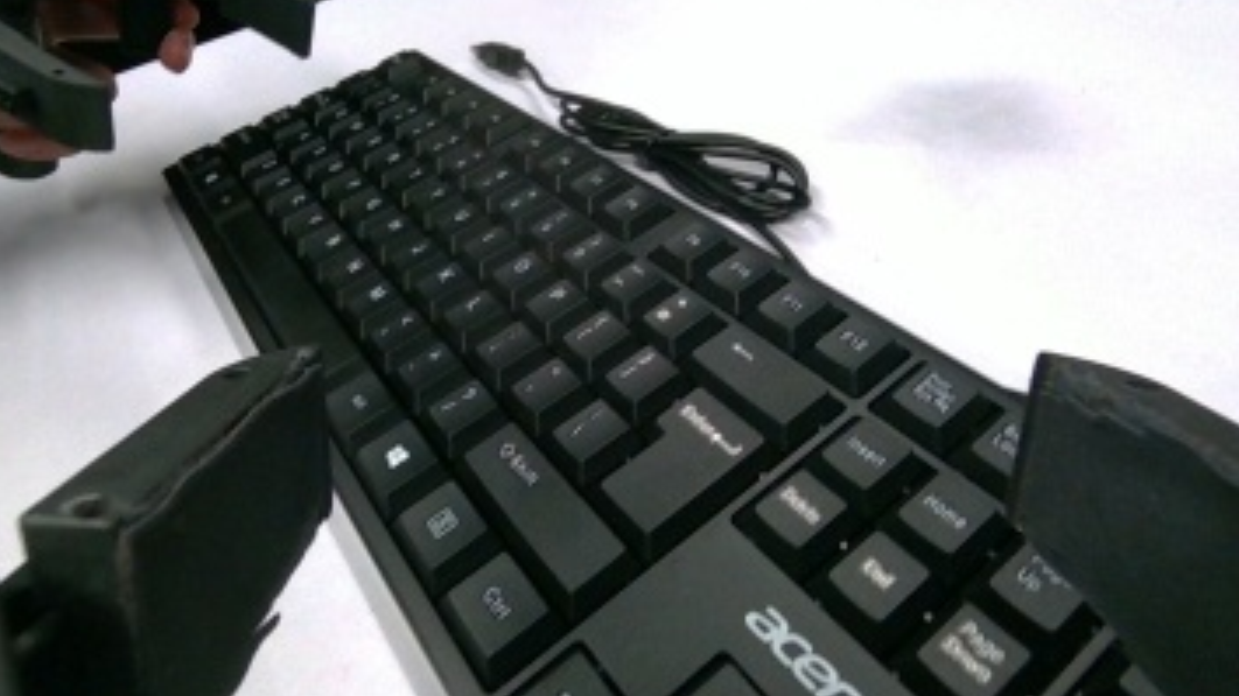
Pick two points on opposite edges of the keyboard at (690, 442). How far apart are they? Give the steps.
Real size ≈ 12.7 cm
Edge pixels: (400, 602), (897, 329)
Size in pixels = √((897 - 400)² + (602 - 329)²) = 567 px
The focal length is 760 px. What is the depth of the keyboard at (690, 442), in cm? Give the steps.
Distance = focal length · real size / size in pixels = 760 · 12.7 / 567 = 17.0 cm
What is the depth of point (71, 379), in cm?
25.4
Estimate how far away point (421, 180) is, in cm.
27.2
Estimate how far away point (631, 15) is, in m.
0.400
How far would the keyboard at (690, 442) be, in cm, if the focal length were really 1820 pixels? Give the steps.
Distance = focal length · real size / size in pixels = 1820 · 12.7 / 567 = 40.8 cm
